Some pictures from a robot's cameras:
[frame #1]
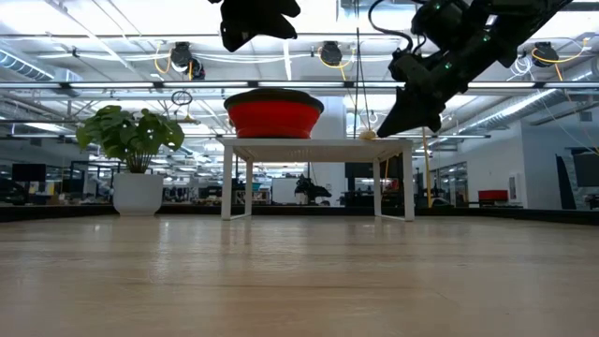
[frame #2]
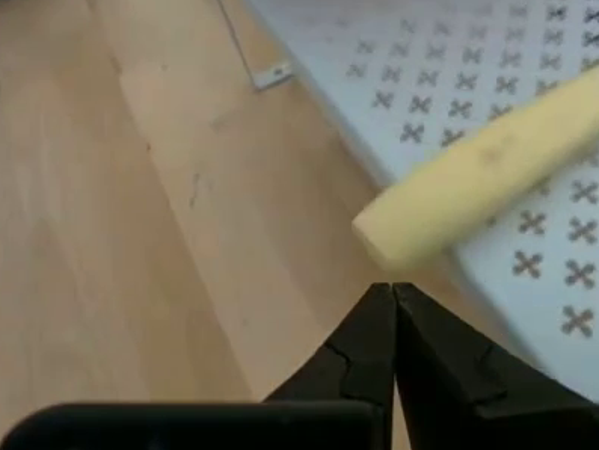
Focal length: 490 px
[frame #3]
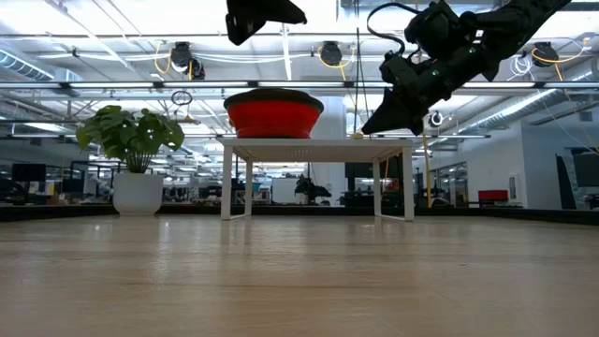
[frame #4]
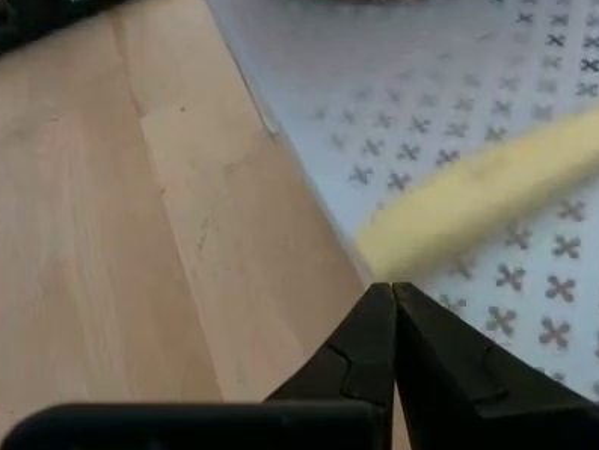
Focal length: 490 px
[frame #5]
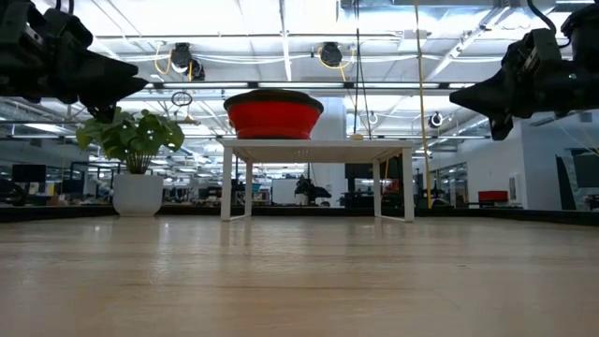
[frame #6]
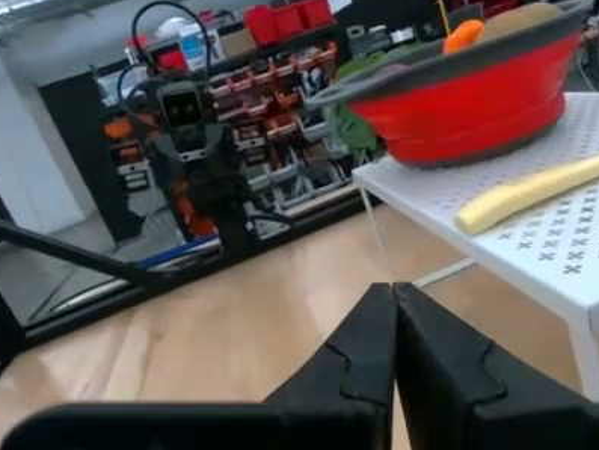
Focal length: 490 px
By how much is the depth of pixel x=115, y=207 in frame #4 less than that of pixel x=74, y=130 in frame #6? 400.7 centimetres.
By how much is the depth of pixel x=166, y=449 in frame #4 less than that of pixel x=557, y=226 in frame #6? 17.5 centimetres.
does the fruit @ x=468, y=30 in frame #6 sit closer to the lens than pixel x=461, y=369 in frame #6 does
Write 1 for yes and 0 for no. 0
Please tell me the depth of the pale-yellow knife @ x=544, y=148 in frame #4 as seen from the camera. 11.5 centimetres.
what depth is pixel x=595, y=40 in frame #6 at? 244.1 centimetres.
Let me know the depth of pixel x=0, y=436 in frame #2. 26.5 centimetres.
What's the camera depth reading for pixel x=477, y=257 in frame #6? 23.3 centimetres.
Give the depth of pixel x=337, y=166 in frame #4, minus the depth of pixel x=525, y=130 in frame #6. -17.8 centimetres.
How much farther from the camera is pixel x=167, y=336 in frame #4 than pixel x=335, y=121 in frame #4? 13.5 centimetres.
